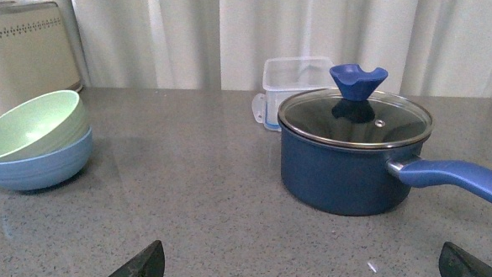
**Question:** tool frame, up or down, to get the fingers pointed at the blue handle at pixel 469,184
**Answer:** down

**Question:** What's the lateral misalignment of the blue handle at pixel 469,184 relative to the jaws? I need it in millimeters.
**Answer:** right 145mm

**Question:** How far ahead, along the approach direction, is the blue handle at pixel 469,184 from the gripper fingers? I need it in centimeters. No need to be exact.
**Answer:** 14cm

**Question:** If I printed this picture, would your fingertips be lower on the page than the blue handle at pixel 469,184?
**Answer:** yes

